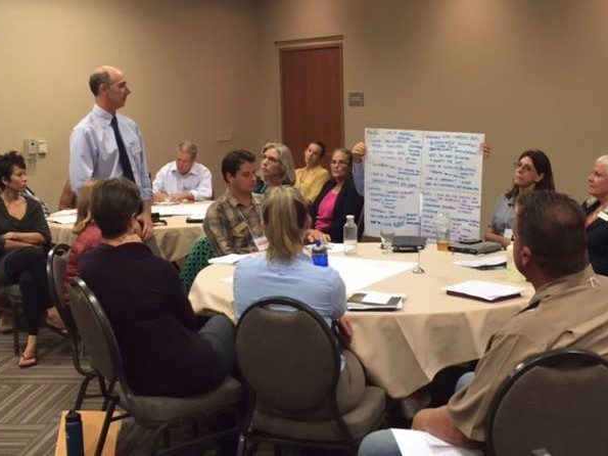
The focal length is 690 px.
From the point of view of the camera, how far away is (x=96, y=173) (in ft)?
14.0

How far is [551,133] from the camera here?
6.48 metres

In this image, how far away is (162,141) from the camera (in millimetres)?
7702

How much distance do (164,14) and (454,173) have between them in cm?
481

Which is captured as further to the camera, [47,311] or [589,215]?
[47,311]

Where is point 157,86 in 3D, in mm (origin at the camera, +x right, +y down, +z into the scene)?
(-1617, -1566, 7628)

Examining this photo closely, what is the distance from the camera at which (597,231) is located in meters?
3.51

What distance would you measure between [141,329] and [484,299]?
1.30 meters

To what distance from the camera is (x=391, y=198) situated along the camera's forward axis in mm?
4247

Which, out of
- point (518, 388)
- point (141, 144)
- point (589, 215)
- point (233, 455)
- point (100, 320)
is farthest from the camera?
point (141, 144)

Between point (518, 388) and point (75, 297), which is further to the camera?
point (75, 297)

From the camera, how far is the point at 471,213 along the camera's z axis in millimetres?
3896

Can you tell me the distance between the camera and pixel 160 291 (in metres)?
2.40

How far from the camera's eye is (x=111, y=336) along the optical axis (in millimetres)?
2352

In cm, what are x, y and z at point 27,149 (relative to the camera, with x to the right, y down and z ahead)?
(-266, -75, 661)

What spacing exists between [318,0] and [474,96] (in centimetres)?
227

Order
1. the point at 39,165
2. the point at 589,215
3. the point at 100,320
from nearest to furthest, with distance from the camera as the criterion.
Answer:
the point at 100,320, the point at 589,215, the point at 39,165

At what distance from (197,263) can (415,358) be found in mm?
1658

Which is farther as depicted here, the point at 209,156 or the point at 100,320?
the point at 209,156

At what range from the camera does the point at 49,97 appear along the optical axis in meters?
6.74

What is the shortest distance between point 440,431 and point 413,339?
72cm

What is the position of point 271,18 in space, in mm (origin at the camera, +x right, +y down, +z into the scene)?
(-400, -2556, 8442)

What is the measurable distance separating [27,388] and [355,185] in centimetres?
257
